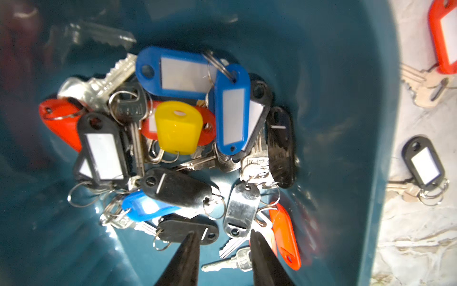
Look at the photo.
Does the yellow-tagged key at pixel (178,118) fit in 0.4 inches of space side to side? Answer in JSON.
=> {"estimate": false}
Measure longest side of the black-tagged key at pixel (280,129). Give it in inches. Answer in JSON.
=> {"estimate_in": 1.8}
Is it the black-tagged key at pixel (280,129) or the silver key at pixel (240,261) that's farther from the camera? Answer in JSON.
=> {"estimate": "silver key"}
